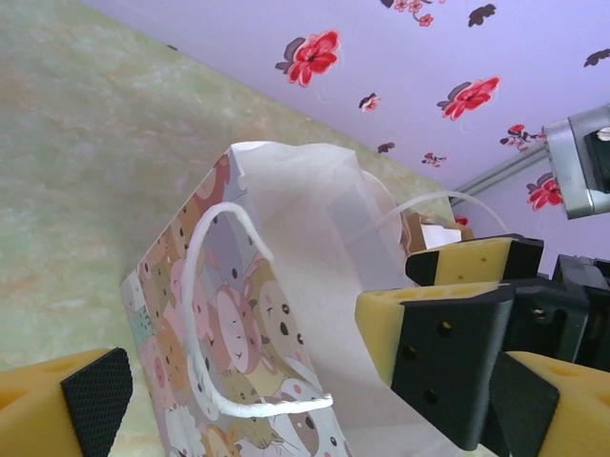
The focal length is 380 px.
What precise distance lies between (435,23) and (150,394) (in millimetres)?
657

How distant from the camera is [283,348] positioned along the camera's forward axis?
19.5 centimetres

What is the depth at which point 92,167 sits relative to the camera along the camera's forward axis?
17.22 inches

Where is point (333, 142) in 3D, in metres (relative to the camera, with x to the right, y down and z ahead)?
(0.058, -0.177, 0.774)

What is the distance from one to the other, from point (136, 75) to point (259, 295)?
471 mm

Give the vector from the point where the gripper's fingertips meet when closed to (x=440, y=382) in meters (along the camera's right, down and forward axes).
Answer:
(0.049, 0.027, 0.041)

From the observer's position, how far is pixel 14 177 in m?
0.382

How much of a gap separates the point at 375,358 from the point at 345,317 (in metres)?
0.162

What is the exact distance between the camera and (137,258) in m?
0.425

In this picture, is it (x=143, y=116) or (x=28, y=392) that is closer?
(x=28, y=392)

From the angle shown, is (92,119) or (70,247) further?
(92,119)

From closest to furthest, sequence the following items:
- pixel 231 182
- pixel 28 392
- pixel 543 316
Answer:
pixel 28 392 → pixel 543 316 → pixel 231 182

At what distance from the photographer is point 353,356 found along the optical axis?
0.311 metres

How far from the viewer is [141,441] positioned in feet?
1.155

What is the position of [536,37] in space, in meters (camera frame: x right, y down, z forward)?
(0.395, -0.326, 0.633)

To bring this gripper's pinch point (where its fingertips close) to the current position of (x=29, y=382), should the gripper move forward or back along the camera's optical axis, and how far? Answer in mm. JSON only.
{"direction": "back", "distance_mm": 24}

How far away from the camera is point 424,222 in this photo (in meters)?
0.831

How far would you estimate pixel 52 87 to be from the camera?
449mm

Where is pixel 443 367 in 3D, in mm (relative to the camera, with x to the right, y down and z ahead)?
(50, 50, 135)

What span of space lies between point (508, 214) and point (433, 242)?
0.938 ft

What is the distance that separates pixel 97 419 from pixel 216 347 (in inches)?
6.74

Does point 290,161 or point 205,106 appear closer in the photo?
point 290,161

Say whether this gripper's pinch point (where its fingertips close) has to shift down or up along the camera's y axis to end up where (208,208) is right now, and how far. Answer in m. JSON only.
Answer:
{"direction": "up", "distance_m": 0.042}

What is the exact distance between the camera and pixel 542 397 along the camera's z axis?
0.074 meters

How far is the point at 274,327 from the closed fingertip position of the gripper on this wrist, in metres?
0.107

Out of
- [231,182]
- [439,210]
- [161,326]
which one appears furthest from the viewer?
[439,210]

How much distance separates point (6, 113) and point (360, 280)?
418mm
